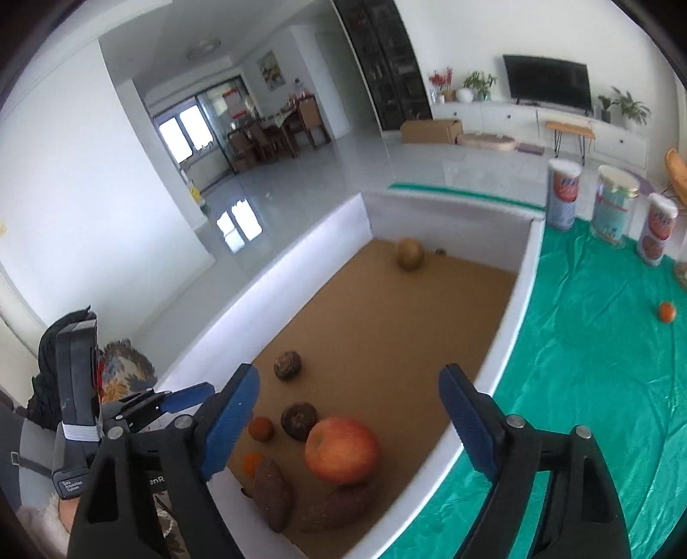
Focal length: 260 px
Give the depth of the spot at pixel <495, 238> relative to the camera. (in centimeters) 30 cm
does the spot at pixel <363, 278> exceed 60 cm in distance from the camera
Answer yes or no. no
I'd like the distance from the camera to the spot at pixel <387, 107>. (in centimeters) 290 cm
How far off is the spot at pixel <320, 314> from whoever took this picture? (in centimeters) 36 cm
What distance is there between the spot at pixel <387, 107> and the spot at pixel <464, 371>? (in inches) 148 in
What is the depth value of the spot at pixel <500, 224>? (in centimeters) 28 cm
